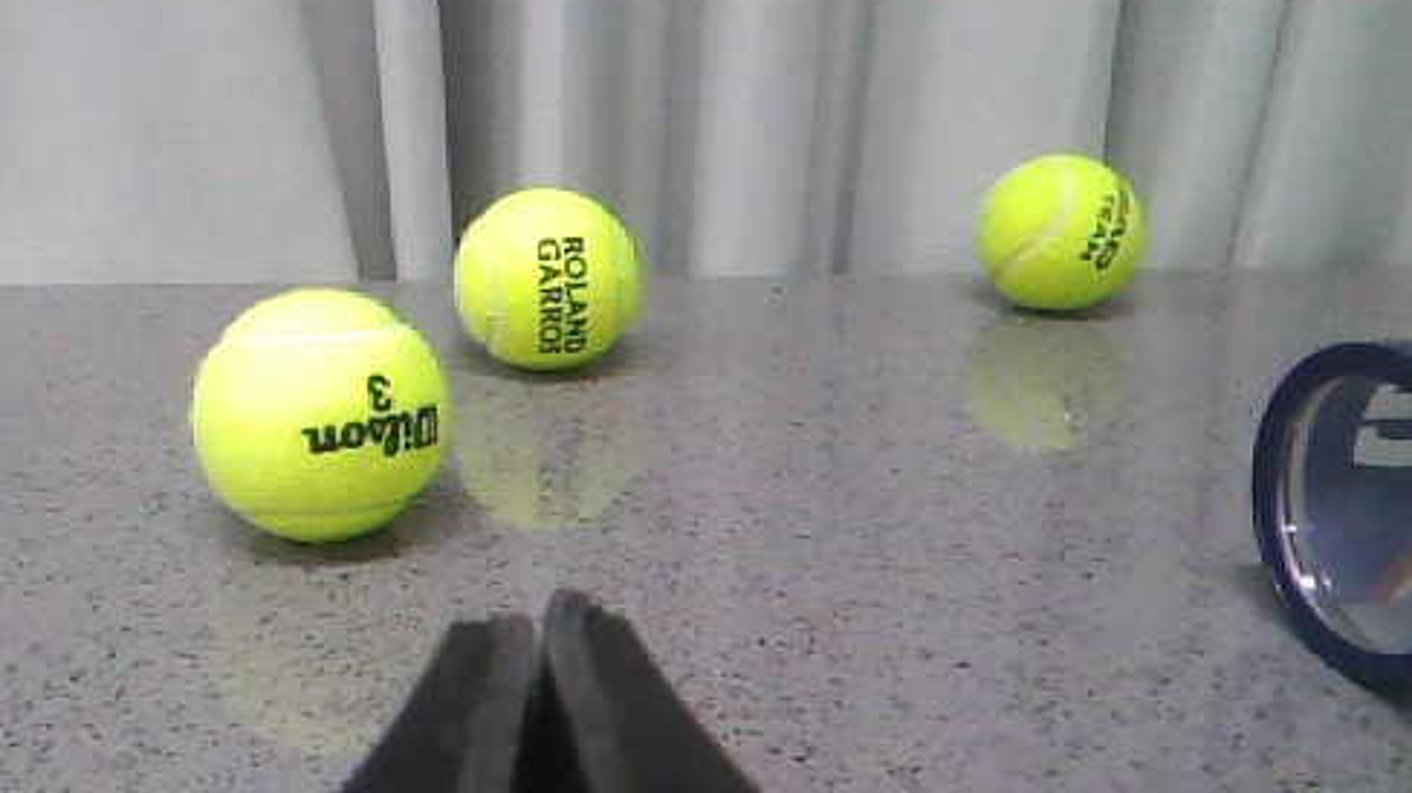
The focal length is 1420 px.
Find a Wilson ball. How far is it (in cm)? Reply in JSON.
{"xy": [316, 395], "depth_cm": 35.7}
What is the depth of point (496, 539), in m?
0.39
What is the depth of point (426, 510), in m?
0.41
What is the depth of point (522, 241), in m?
0.50
